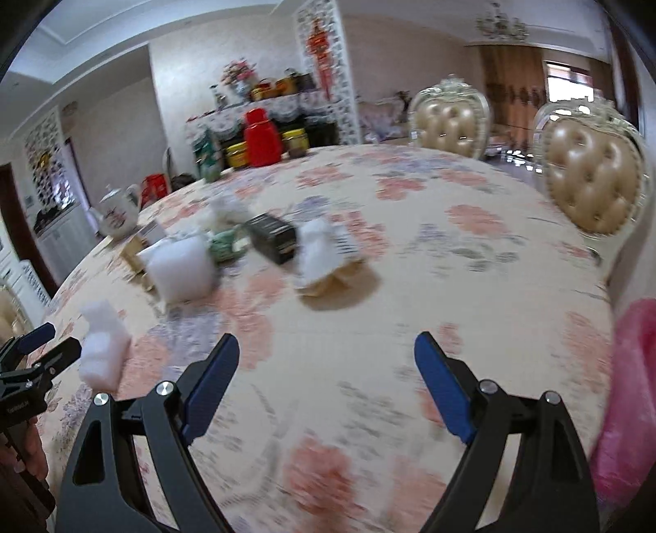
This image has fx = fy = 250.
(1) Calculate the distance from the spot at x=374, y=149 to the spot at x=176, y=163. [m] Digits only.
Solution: 2.47
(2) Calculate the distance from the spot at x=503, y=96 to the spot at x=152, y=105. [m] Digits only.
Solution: 6.33
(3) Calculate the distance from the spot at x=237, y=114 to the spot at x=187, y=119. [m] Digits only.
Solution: 0.62
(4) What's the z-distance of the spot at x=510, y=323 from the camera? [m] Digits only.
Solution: 0.17
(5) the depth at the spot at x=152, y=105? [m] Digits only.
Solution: 2.40
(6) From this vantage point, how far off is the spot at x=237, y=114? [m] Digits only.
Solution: 2.14
